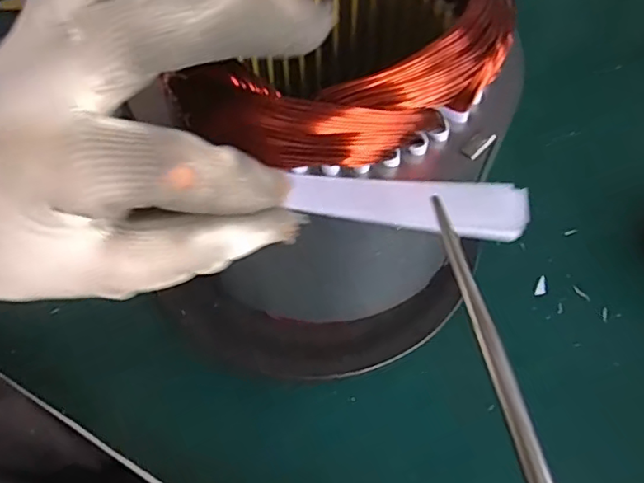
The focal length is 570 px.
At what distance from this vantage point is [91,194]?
0.494 ft

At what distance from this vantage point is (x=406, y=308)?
12.28 inches

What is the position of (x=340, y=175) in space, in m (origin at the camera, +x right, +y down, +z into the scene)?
(0.006, -0.023, 0.197)

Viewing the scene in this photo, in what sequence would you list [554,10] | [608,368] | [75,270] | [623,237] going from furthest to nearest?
[554,10], [623,237], [608,368], [75,270]

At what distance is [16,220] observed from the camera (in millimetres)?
155

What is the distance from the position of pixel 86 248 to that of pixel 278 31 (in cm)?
8.4

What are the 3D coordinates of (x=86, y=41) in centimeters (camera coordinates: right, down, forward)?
(-6.1, -5.2, 14.8)

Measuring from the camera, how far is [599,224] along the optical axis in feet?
1.167

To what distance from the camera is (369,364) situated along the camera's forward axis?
0.984 ft

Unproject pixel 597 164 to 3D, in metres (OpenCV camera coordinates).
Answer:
(0.182, -0.051, 0.378)

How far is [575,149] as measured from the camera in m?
0.382

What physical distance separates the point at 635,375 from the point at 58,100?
311 mm

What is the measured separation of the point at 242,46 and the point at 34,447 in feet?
1.432

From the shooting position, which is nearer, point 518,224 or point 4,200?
point 4,200

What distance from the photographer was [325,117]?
0.579 ft

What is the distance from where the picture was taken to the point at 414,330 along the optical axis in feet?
1.013

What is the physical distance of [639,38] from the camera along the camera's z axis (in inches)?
17.26

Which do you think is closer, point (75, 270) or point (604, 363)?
point (75, 270)

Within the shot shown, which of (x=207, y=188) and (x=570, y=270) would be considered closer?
(x=207, y=188)

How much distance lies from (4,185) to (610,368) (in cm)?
30.6

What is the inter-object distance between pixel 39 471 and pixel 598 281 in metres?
0.435

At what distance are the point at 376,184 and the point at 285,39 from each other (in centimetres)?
6.1

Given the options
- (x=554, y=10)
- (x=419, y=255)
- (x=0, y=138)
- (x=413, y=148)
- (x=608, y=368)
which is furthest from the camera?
(x=554, y=10)
